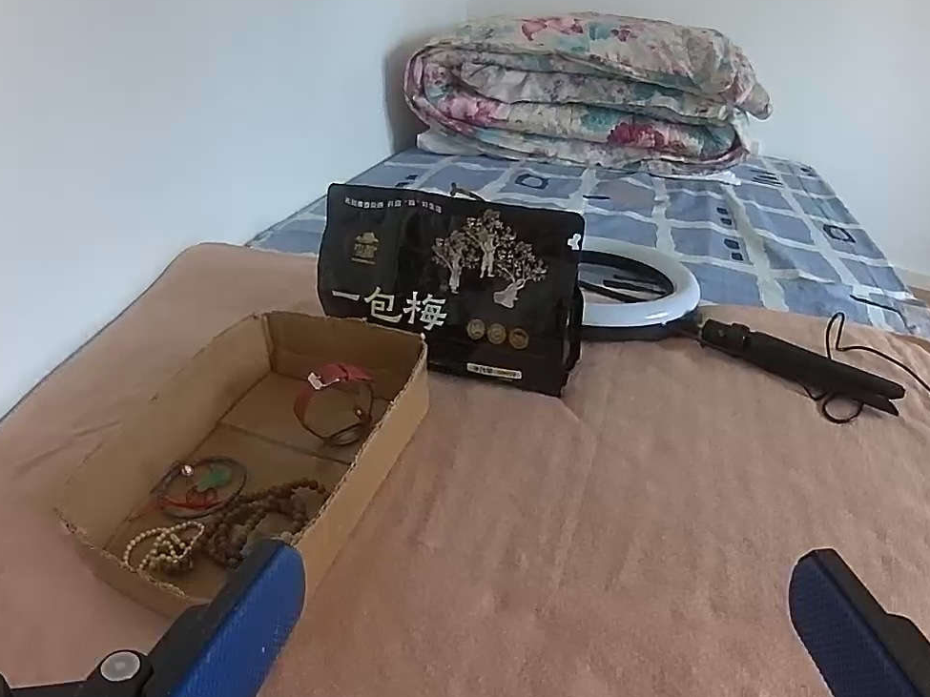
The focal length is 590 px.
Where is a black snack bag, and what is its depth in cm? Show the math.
Pixel: (481, 276)
Endpoints: (440, 369), (463, 197)
Apparent size = √((463 - 440)² + (369 - 197)²) = 174 px
Real size ≈ 14.5 cm
Depth = focal length · real size / apparent size = 590 · 14.5 / 174 = 49.2 cm
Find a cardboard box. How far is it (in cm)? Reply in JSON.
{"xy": [227, 401], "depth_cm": 42.9}
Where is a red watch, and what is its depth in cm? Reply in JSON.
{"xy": [338, 423], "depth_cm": 43.1}
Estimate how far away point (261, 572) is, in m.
0.092
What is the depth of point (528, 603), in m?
0.320
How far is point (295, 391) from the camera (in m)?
0.460
